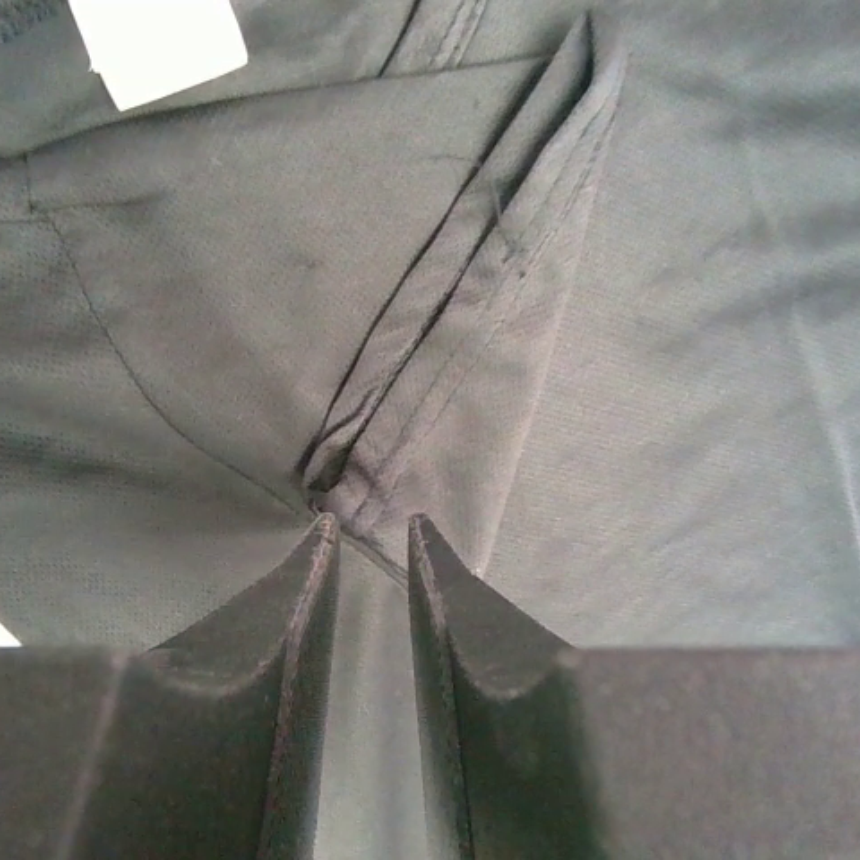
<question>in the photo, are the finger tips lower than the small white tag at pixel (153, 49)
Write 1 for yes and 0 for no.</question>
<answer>1</answer>
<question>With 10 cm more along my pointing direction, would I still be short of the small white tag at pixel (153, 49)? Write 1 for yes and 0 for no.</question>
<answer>0</answer>
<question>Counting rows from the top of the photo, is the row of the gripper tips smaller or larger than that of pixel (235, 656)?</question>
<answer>smaller</answer>
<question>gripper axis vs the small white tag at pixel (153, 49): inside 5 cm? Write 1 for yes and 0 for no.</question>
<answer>0</answer>
